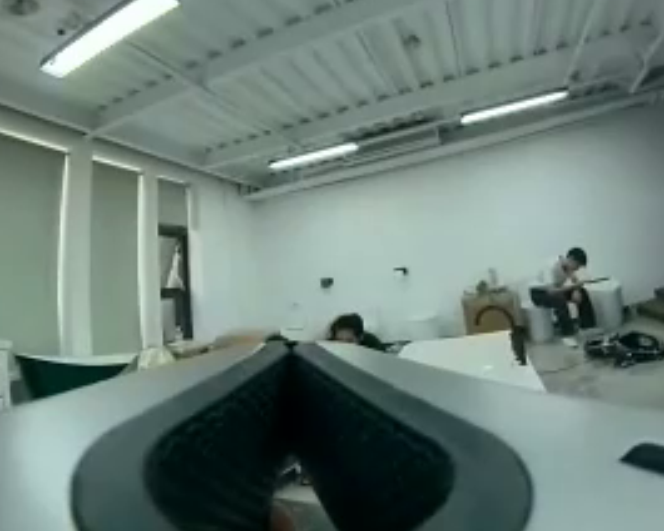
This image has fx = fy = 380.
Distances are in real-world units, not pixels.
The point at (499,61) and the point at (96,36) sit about 3.42 metres from each other.
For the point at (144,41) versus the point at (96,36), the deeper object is the point at (144,41).
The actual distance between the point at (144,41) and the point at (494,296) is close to 4.26 metres.
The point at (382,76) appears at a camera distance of 3.14 metres.
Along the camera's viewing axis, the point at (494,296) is 4.25 metres out.
